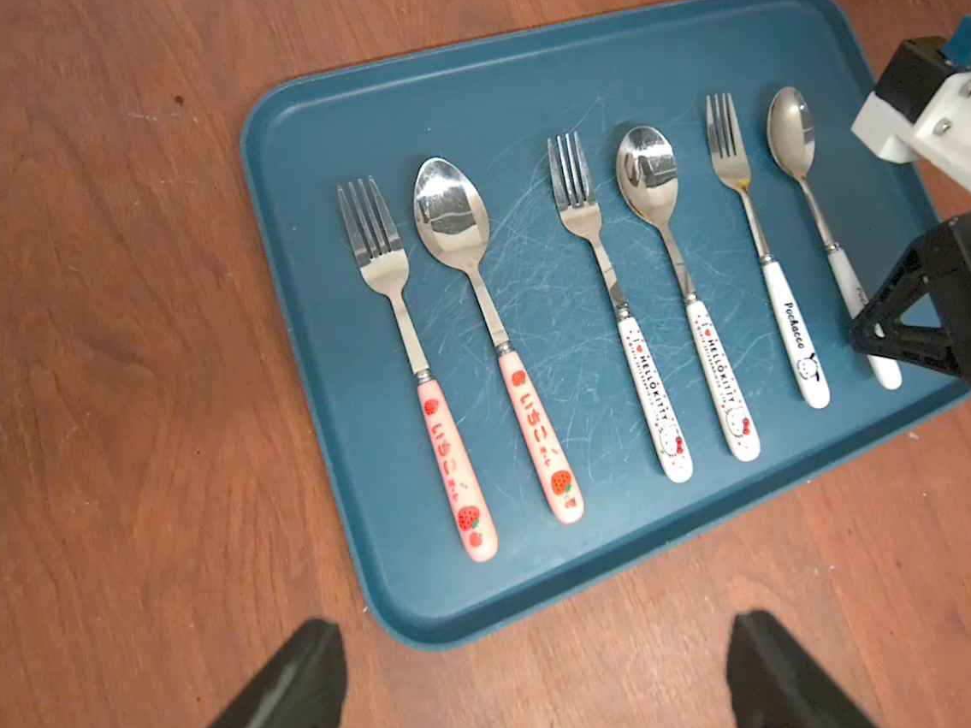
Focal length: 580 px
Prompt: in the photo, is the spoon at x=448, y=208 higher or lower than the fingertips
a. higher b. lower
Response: a

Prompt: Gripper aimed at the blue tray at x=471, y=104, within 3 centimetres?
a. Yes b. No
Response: b

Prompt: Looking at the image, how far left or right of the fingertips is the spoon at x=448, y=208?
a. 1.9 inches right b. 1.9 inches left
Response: b

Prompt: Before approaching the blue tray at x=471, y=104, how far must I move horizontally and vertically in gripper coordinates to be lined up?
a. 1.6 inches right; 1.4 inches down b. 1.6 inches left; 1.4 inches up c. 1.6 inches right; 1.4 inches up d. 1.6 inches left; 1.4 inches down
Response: b

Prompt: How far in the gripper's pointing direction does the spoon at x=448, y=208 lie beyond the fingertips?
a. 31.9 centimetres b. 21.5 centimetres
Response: b

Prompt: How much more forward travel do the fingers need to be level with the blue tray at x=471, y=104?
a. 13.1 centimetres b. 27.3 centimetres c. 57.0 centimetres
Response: b

